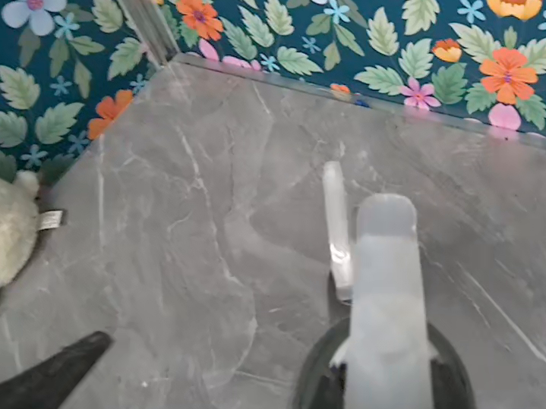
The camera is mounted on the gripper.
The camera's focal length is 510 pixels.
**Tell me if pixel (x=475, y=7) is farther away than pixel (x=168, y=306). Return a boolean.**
false

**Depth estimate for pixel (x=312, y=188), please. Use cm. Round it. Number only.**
67

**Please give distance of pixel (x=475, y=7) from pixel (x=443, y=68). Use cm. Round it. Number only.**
10

